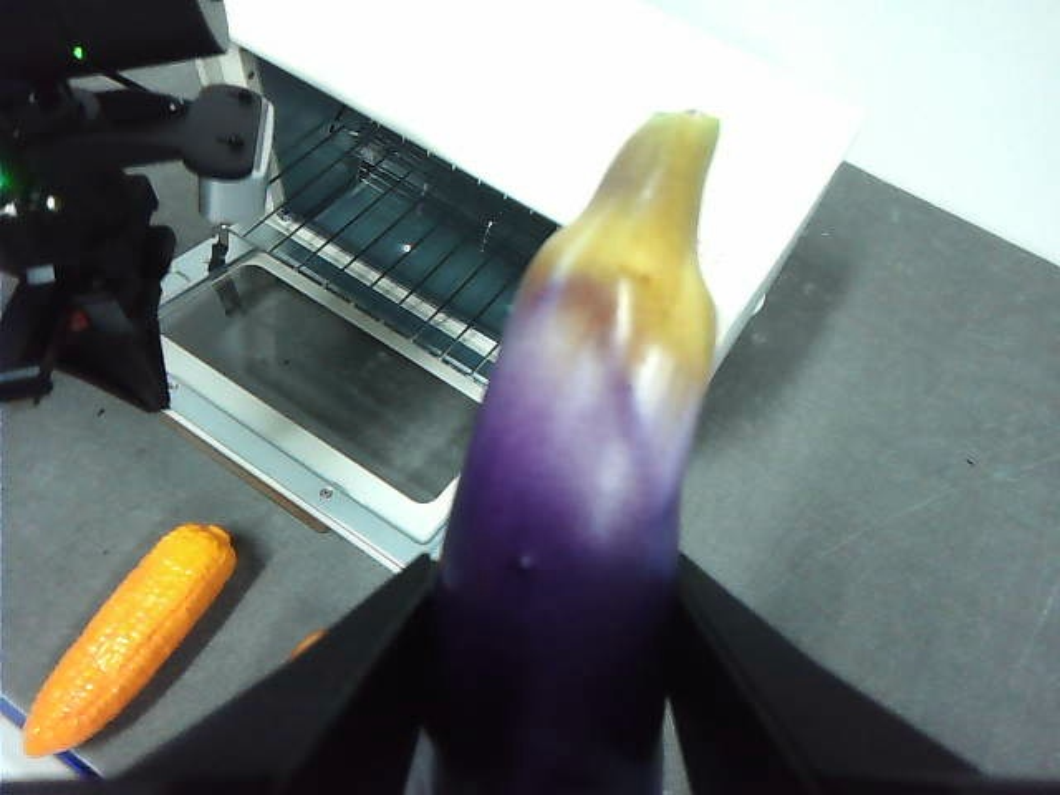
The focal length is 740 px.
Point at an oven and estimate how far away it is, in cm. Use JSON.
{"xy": [547, 100], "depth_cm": 42.0}
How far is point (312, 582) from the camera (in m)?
0.460
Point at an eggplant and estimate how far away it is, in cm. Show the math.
Position in the image: (573, 497)
Endpoints: (472, 438), (687, 466)
Apparent size = sqrt((687 - 472)^2 + (466 - 438)^2) = 217 px
True size ≈ 2.7 cm
Distance = focal length * true size / apparent size = 740 * 2.7 / 217 = 9.2 cm
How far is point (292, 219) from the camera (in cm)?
58.4
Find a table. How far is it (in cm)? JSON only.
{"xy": [862, 431], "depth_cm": 58.6}
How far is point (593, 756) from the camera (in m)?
0.090
